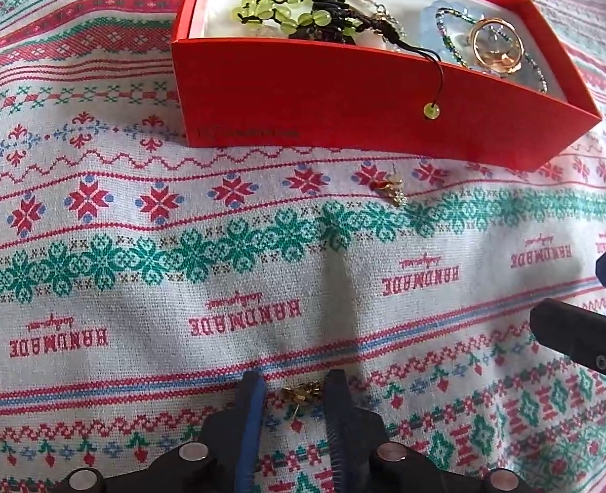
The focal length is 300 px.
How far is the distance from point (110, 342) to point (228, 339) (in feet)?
0.155

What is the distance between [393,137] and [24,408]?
0.633 feet

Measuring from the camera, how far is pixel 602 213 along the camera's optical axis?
0.180 meters

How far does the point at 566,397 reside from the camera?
136 millimetres

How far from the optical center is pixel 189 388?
0.398 ft

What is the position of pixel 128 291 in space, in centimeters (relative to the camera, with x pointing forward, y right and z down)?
(12.5, -6.6, 1.6)

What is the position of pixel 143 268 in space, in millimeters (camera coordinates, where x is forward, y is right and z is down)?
(130, -62, 8)

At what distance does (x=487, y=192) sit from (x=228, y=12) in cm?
14.6

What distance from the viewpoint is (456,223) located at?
0.154 meters

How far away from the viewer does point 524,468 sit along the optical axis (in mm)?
122

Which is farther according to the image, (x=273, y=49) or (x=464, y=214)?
(x=464, y=214)

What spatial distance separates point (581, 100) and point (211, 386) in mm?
217

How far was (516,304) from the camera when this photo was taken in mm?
149

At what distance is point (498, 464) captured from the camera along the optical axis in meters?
0.124

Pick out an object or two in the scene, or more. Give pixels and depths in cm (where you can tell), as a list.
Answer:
- green bead bracelet [278, 3]
- small gold earring [301, 394]: 12.5 cm
- red box [347, 97]: 12.2 cm

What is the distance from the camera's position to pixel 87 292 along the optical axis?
12.1 centimetres

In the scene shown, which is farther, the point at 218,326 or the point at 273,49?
the point at 218,326

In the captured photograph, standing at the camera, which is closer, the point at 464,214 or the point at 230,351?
the point at 230,351
